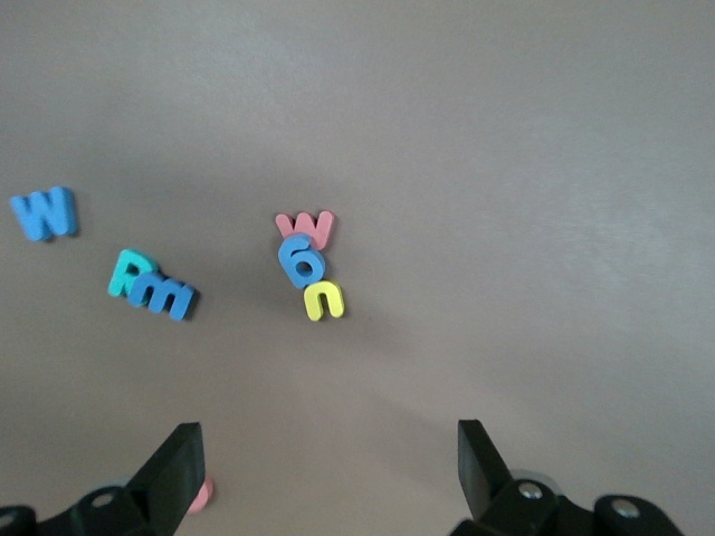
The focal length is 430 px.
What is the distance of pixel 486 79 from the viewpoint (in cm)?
25.2

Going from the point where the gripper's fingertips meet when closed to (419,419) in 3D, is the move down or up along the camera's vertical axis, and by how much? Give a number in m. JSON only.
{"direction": "down", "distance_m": 0.040}

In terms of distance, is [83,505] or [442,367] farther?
[442,367]

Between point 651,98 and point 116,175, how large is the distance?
0.331 m

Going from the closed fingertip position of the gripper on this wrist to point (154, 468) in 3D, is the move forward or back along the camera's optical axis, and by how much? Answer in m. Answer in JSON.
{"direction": "back", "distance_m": 0.046}

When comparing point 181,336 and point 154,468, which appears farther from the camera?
point 181,336

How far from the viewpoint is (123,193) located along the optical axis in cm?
28.4

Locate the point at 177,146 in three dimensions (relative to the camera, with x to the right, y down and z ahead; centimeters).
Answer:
(-11.7, -7.9, 27.6)

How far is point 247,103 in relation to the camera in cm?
26.7

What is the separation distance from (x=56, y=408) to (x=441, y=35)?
366mm

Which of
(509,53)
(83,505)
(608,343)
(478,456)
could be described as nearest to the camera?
(83,505)

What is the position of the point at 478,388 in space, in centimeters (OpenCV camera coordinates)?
(7.7, 7.7, 28.2)

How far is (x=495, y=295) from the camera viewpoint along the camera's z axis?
27.1 cm

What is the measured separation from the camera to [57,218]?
0.280 meters

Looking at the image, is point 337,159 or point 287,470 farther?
point 287,470

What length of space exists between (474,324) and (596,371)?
8.3 cm

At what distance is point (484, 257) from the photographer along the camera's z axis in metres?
0.268

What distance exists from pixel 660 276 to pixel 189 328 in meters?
0.303

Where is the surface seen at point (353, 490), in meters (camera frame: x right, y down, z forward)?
(-0.005, 0.155, 0.302)

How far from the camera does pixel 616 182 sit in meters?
0.254

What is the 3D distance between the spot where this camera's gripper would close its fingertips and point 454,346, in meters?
0.136

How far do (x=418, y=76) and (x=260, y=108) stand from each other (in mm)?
98

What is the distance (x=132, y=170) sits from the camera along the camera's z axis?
0.921 feet

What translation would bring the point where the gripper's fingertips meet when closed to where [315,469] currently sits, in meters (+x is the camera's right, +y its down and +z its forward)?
(-0.020, 0.080, 0.138)

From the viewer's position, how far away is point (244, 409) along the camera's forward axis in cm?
30.0

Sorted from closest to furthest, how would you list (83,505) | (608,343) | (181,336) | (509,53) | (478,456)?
(83,505), (478,456), (509,53), (608,343), (181,336)

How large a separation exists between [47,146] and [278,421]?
24.1cm
